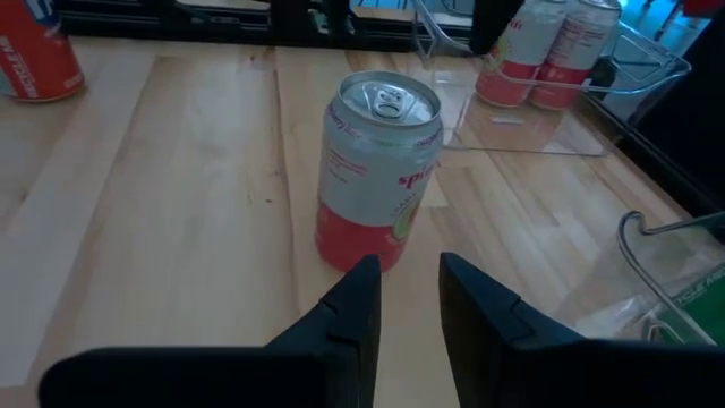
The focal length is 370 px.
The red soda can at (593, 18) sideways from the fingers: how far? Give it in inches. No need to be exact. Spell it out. nine inches to the right
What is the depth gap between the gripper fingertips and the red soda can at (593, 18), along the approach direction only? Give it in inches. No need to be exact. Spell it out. thirteen inches
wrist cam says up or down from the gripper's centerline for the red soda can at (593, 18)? up
